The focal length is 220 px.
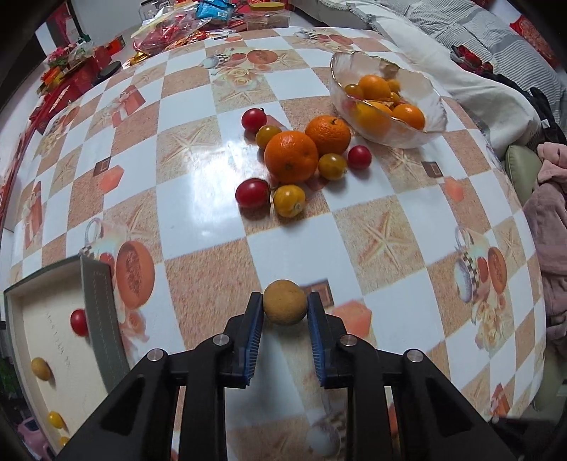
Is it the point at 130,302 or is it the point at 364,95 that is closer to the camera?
the point at 130,302

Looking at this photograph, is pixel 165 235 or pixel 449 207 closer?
pixel 165 235

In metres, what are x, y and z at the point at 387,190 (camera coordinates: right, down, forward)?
(0.087, -0.043, 0.168)

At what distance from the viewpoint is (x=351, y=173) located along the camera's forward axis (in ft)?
0.56

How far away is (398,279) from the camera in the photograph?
0.483ft

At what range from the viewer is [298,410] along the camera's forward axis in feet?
0.39

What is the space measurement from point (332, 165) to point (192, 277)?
0.13 metres

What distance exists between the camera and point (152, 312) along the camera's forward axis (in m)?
0.13

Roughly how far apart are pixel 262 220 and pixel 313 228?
1.42 inches

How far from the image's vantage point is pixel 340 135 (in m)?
0.15

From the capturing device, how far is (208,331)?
131 mm

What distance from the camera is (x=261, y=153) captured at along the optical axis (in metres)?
0.17

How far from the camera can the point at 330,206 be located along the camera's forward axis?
16.0cm

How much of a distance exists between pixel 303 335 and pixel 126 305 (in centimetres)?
13.5

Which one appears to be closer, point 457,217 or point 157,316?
point 157,316

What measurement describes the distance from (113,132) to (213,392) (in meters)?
0.28

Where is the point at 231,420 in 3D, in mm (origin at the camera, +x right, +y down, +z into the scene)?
(-38, 126, 113)

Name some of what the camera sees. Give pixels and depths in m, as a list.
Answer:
- small tan fruit [284, 301]: 0.110 m
